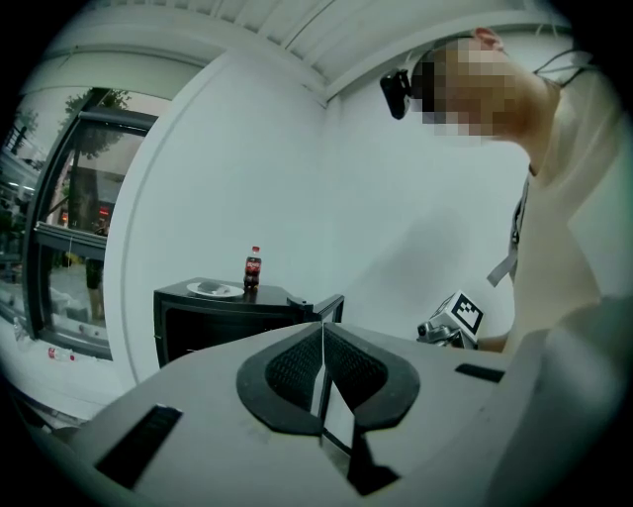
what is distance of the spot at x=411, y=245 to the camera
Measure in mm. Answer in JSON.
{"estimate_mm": 542}
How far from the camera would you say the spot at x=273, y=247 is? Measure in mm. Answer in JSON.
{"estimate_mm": 768}
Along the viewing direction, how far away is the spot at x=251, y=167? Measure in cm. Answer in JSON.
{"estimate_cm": 69.2}
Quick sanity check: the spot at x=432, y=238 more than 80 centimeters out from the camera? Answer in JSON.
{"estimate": false}
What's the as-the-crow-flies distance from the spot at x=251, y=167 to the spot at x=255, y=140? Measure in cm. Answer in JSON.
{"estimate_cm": 19.5}
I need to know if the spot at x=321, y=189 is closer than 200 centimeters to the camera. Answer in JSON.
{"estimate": true}
